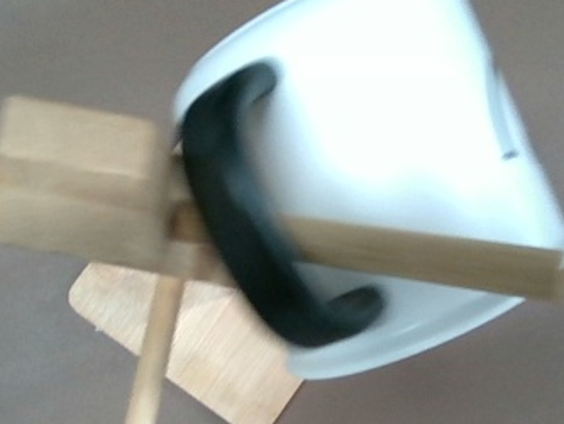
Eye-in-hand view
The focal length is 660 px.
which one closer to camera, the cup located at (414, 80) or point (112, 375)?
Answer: cup located at (414, 80)
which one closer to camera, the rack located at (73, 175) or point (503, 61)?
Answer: rack located at (73, 175)
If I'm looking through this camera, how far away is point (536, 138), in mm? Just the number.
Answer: 458
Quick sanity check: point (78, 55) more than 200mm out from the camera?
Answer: yes
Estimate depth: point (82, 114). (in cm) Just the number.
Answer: 11
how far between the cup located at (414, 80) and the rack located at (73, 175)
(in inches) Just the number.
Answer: 3
